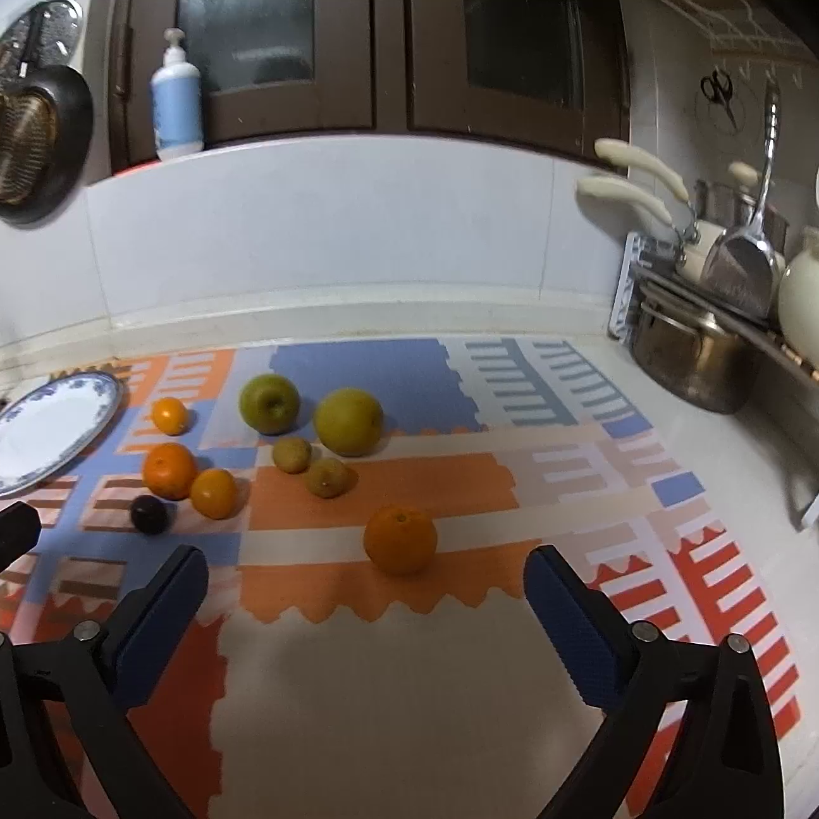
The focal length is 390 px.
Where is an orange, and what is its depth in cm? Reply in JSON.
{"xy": [400, 537], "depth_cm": 19.4}
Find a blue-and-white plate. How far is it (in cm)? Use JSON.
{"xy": [38, 434], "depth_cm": 31.0}
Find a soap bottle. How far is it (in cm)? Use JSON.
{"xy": [168, 123], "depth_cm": 29.8}
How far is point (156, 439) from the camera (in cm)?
30.9
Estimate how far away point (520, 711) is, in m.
0.14
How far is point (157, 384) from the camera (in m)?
0.38
